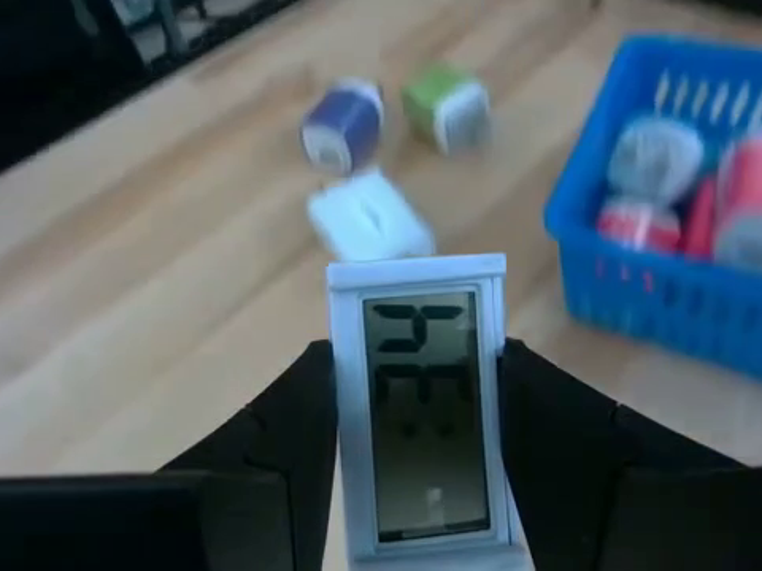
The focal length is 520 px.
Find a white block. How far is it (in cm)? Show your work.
Location: (370, 227)
Edge pixels: (326, 244), (412, 207)
Span in pixels = sqrt((412 - 326)^2 + (244 - 207)^2) = 94 px
Actual span ≈ 3.8 cm
Distance = focal length * actual span / span in pixels = 520 * 3.8 / 94 = 21.0 cm
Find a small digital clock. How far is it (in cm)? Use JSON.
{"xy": [416, 306], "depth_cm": 9.5}
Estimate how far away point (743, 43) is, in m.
0.289
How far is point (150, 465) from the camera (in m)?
0.183
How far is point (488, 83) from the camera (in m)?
0.293
